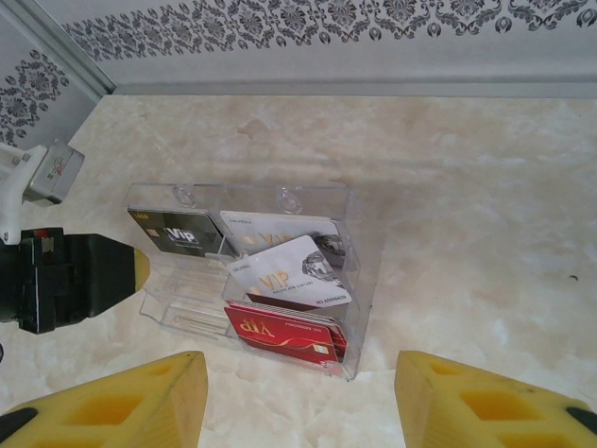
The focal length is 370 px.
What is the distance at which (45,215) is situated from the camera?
53.2cm

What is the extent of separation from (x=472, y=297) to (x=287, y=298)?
0.133 metres

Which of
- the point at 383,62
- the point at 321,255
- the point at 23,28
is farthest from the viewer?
the point at 23,28

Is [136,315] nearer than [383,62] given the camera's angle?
Yes

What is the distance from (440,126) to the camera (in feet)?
1.146

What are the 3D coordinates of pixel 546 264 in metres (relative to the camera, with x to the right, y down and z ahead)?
(0.174, 0.028, 0.257)

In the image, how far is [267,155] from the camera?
0.419 metres

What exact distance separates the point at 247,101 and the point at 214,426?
37.0 centimetres

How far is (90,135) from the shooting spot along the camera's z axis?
600mm

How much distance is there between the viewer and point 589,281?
0.795 ft

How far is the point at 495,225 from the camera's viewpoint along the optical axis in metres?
0.284

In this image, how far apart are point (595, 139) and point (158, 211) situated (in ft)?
1.134

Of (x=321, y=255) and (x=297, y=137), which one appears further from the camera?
(x=297, y=137)

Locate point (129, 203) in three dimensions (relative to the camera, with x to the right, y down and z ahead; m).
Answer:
(-0.140, -0.017, 0.309)

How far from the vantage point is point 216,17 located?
1.475ft

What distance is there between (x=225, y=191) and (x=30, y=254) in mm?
130

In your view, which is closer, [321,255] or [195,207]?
[321,255]

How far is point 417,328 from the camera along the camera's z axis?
26.8cm

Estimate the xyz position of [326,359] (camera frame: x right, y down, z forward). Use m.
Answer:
(0.020, 0.097, 0.265)

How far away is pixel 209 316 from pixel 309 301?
128 millimetres

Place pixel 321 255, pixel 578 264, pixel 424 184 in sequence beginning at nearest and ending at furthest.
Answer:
pixel 321 255 < pixel 578 264 < pixel 424 184

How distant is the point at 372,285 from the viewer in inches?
11.71

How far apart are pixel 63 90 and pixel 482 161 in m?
0.685
